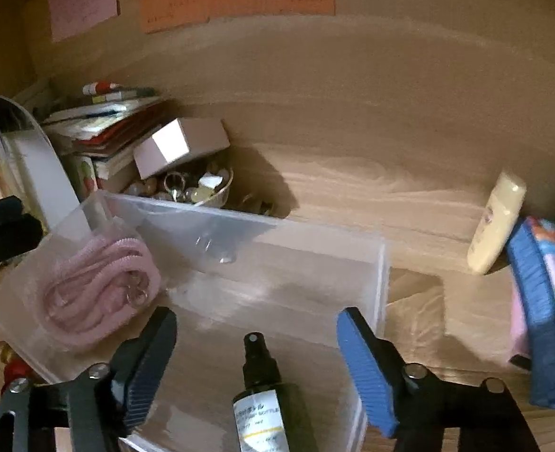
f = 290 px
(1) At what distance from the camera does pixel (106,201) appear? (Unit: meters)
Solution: 0.240 m.
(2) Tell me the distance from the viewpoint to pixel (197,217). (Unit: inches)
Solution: 8.6 in.
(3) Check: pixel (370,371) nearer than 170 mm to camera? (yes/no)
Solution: Yes.
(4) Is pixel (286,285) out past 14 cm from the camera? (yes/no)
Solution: Yes.
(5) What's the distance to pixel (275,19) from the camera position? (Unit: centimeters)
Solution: 21.3 cm.
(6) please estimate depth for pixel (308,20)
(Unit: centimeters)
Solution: 20.6 cm.
